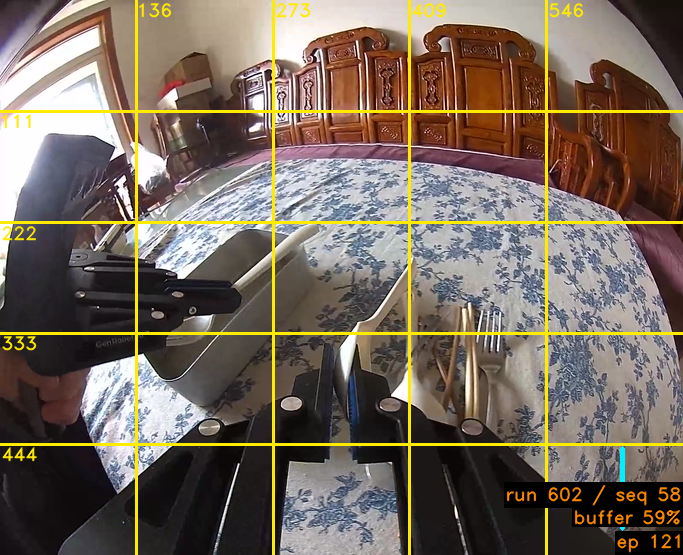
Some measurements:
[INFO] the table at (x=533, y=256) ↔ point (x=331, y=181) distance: 42.7 cm
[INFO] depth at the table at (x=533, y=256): 28.0 cm
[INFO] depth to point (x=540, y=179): 66.8 cm
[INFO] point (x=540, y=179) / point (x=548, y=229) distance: 59.5 cm
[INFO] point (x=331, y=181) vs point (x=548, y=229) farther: Point (x=331, y=181)
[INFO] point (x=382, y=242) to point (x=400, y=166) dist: 31.2 cm
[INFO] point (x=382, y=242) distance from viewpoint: 34.8 cm
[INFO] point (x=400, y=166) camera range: 55.3 cm
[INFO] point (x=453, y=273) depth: 28.4 cm
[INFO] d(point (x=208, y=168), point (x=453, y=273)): 169.8 cm
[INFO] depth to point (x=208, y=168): 143.6 cm
